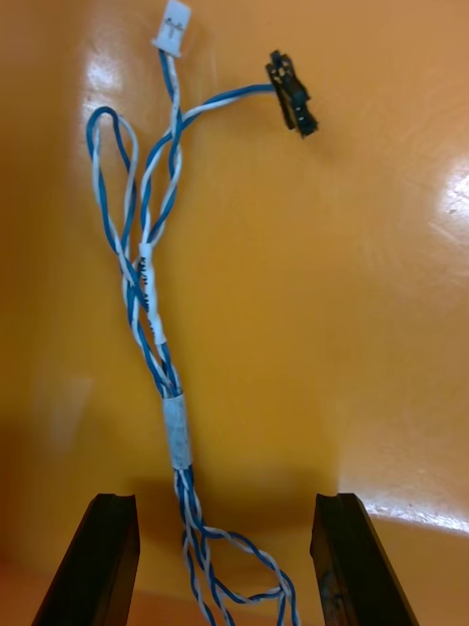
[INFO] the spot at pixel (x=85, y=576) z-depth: 8 centimeters
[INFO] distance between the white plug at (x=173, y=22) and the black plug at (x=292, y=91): 3 centimeters
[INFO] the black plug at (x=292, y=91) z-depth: 7 centimeters
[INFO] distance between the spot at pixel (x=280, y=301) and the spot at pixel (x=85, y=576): 7 centimeters
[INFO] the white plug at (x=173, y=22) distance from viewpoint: 7 centimeters
